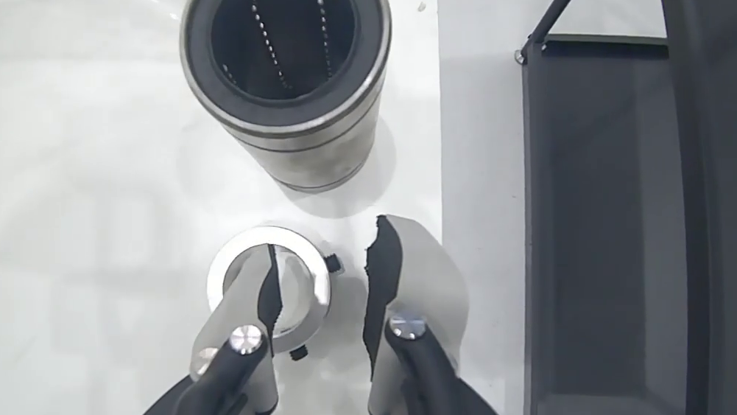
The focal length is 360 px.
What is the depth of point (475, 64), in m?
0.752
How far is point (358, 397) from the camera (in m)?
0.145
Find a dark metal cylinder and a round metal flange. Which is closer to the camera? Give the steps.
Dark metal cylinder: at (286, 27), depth ~ 10.1 cm
Round metal flange: at (230, 256), depth ~ 13.9 cm
Compare the depths: 10.1 < 13.9
Answer: dark metal cylinder
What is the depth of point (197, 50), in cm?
8.3
